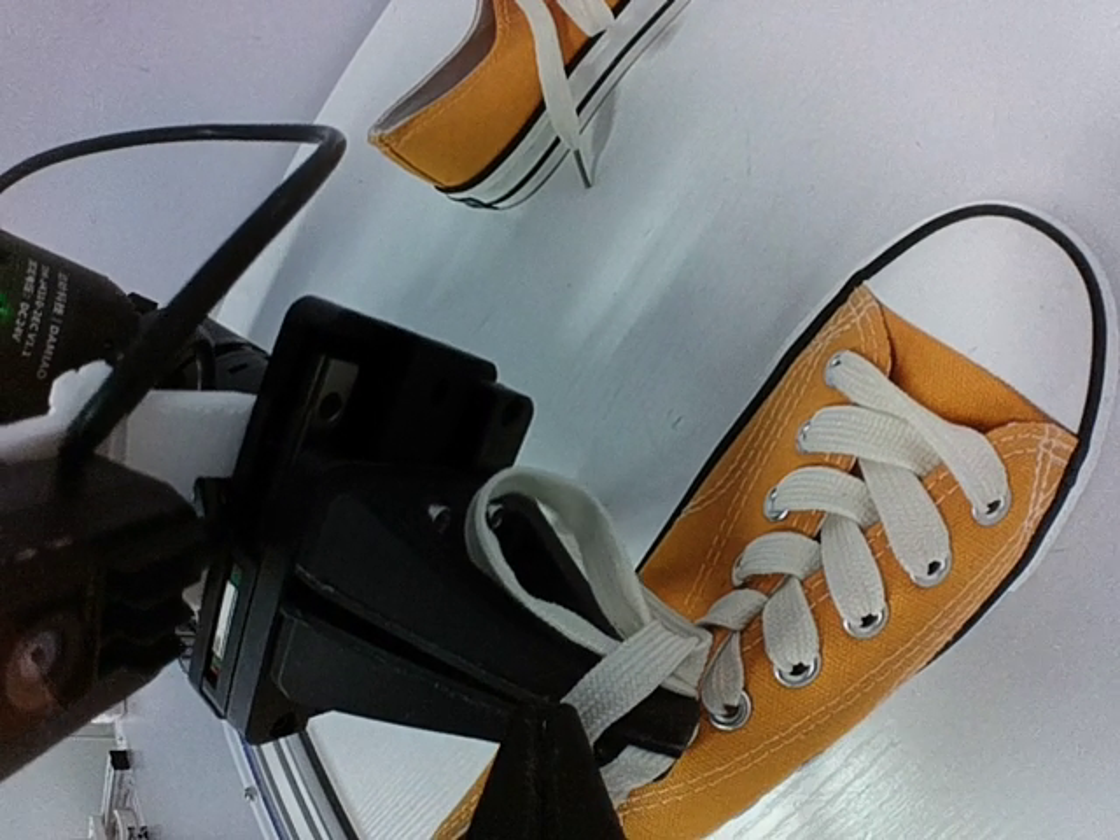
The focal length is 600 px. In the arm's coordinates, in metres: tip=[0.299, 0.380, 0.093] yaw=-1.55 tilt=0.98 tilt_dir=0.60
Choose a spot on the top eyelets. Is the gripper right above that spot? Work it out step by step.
Top eyelets: pixel (732, 714)
Going straight down, the gripper lands at: (753, 664)
Offset right in the image ≈ 0.016 m, after correcting for the viewing angle (in raw pixels, the point is left of the landing spot)
Offset up in the image ≈ -0.004 m
Image right, in the arm's axes = (cos(yaw), sin(yaw)) = (cos(-1.55), sin(-1.55)) = (0.021, -1.000)
Image up, in the arm's axes = (-sin(yaw), cos(yaw)) = (1.000, 0.021)
Move = offset right × image right + offset up × image up = 0.016 × (0.021, -1.000) + (-0.004) × (1.000, 0.021) = (-0.004, -0.016) m
Goal = tip + move = (0.299, 0.380) + (-0.004, -0.016) = (0.295, 0.364) m
Length of the move = √((-0.004)² + (-0.016)²) = 0.016 m
Lined up (within 0.02 m)? 0.016 < 0.02, so yes
